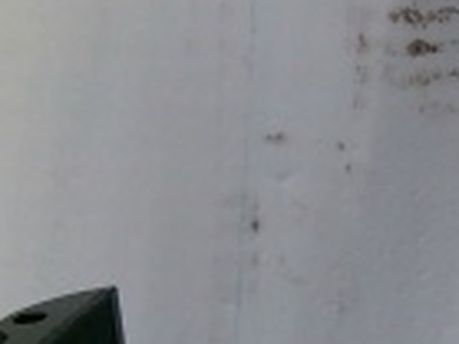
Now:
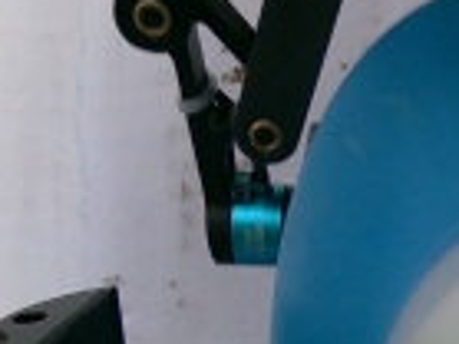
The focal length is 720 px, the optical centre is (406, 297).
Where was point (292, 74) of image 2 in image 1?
moved
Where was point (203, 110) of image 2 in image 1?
moved
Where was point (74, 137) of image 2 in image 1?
out of view
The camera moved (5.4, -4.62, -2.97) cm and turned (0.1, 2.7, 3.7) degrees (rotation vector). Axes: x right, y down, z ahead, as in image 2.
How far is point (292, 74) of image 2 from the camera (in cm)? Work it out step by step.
In image 1: it moved, so can't triangulate
Depth by eye ~ 10.6 cm
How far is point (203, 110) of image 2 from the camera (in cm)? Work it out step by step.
In image 1: it moved, so can't triangulate
Depth by eye ~ 12.0 cm
